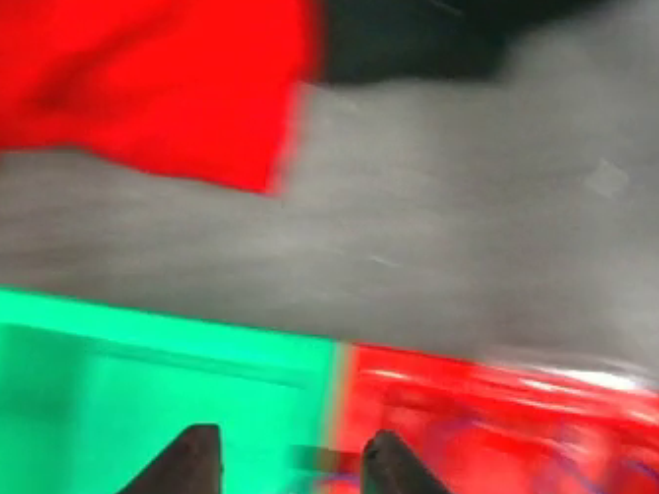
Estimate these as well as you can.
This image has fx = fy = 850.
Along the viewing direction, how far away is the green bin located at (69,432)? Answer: 31.7 cm
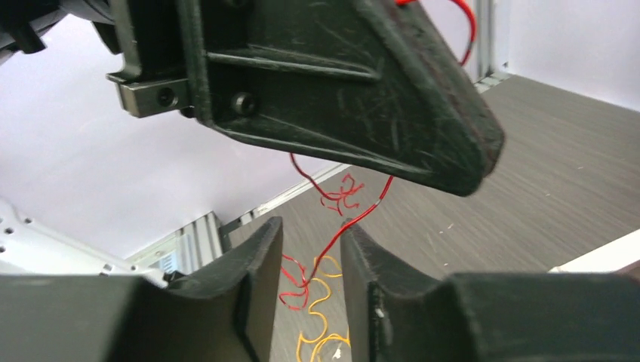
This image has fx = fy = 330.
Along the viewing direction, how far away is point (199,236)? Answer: 67.3 cm
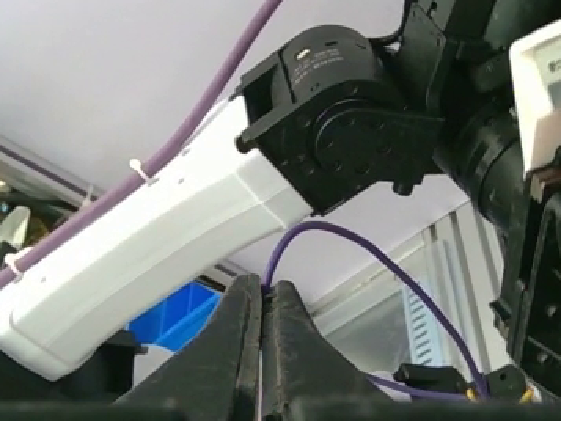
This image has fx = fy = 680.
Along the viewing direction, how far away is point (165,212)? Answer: 32.3 cm
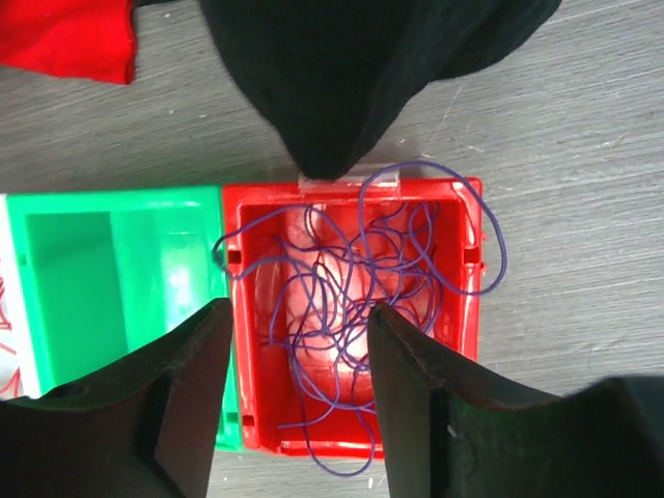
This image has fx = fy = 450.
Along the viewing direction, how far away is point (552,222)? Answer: 27.5 cm
